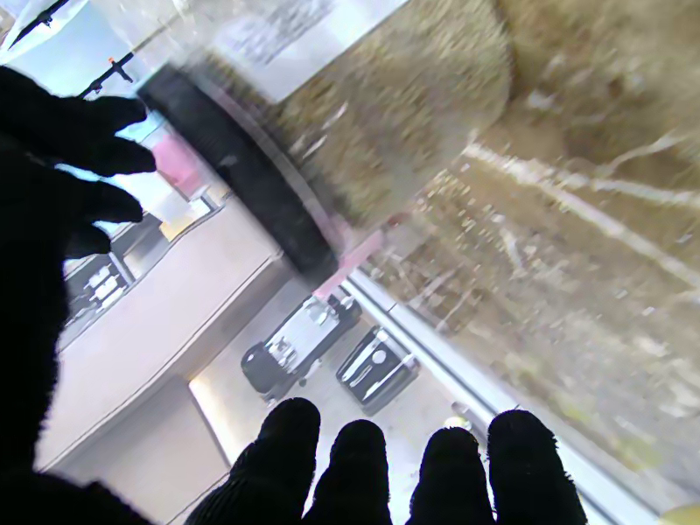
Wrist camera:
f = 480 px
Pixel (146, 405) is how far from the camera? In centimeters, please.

85.7 centimeters

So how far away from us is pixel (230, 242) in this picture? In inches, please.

37.3 inches

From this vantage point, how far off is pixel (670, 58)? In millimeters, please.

117 millimeters

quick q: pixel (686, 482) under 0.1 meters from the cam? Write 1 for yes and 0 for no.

0

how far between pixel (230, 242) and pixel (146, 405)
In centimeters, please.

34.9 centimeters

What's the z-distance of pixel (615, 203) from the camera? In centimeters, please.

16.8 centimeters

